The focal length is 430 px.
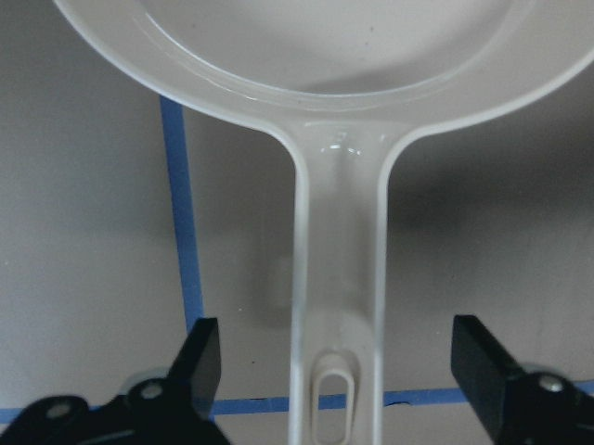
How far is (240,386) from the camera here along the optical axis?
0.796 feet

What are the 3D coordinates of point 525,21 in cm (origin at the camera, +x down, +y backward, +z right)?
(-8.8, -19.0, 9.7)

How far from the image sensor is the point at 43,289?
22.3 centimetres

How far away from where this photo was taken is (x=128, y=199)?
0.695ft

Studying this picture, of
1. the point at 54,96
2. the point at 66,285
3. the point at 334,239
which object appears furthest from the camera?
the point at 66,285

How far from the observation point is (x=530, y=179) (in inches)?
8.57

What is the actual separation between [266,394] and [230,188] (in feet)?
0.392

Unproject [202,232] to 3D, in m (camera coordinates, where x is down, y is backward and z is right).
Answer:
(0.006, -0.218, -0.051)

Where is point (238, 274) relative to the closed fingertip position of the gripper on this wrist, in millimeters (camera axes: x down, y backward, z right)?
(-11, -66, -46)

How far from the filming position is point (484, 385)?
4.74 inches

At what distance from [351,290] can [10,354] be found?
7.68 inches

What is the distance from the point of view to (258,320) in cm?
23.2

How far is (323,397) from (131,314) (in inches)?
4.54

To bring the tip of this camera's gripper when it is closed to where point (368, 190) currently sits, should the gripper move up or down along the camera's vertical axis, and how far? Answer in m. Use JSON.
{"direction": "up", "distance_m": 0.050}

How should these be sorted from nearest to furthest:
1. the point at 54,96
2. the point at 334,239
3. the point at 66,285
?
the point at 334,239, the point at 54,96, the point at 66,285

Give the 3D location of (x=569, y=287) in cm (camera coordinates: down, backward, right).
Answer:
(3.6, -23.5, 14.4)

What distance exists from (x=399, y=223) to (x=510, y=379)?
0.390 feet

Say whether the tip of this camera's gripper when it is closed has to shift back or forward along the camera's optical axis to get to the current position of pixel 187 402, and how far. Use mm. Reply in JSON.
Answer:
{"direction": "back", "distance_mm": 61}

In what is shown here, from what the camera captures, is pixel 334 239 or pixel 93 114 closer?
pixel 334 239

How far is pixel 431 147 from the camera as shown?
21.1 cm

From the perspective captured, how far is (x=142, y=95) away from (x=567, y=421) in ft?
0.642

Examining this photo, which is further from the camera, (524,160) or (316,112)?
(524,160)

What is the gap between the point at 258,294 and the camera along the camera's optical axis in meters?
0.228

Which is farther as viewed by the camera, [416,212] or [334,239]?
[416,212]

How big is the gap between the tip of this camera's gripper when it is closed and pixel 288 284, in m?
0.071

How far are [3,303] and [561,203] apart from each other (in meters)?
0.292

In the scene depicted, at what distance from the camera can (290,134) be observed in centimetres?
15.3
